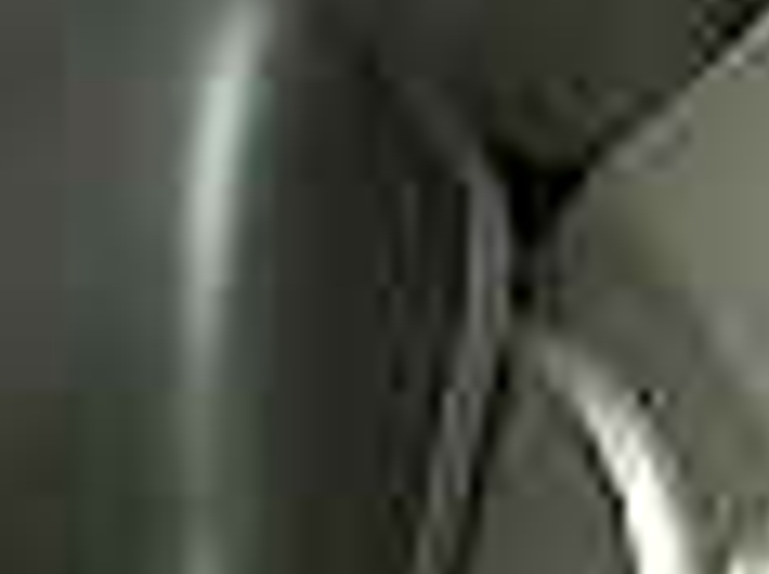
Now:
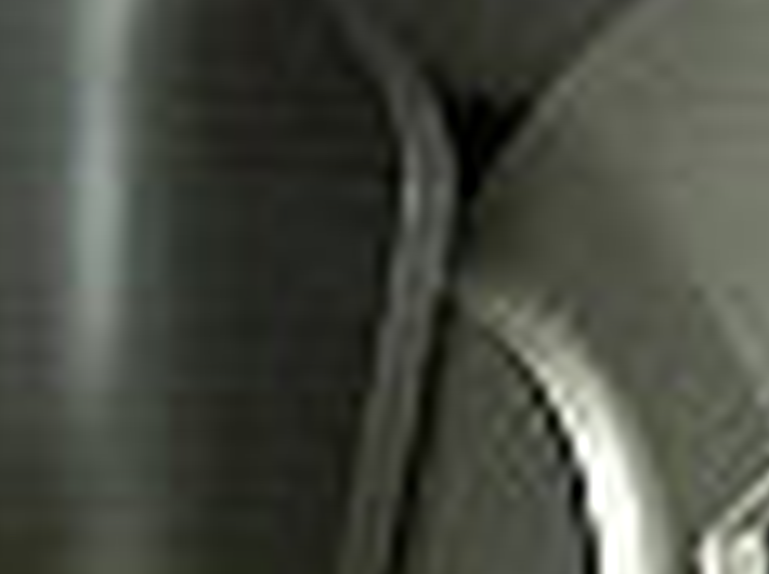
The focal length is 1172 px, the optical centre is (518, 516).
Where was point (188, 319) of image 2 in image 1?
[279, 364]
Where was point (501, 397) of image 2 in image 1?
[551, 435]
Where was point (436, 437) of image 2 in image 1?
[493, 468]
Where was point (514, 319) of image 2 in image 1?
[565, 369]
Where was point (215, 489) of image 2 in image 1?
[297, 512]
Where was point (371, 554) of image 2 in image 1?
[434, 571]
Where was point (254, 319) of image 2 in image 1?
[336, 365]
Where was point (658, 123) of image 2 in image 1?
[694, 203]
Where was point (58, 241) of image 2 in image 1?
[169, 297]
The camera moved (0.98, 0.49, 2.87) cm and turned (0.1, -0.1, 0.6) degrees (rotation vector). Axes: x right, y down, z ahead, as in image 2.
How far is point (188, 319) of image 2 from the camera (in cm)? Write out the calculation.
Same point in image 1: (279, 364)
Lens distortion: small
Without the rotation = (279, 364) rotated by (-0.1, 0.1, -0.6) degrees = (280, 369)
Shift in x = 280 - 188 = 92 px
Pixels from centre = 280 - 518 = -238 px
Depth = (focal length * move right - pixels from centre * move ahead) / shift = (1172 * 0.98 - (-238) * 2.87) / 92 = (1148.56 - (-683.06)) / 92 = 1831.62 / 92 = 19.9 cm
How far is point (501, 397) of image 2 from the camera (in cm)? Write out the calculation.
Same point in image 1: (551, 435)
Lens distortion: small
Without the rotation = (551, 435) rotated by (-0.1, 0.1, -0.6) degrees = (552, 437)
Shift in x = 552 - 501 = 51 px
Pixels from centre = 552 - 518 = 34 px
Depth = (focal length * move right - pixels from centre * move ahead) / shift = (1172 * 0.98 - 34 * 2.87) / 51 = (1148.56 - 97.58) / 51 = 1050.98 / 51 = 20.6 cm
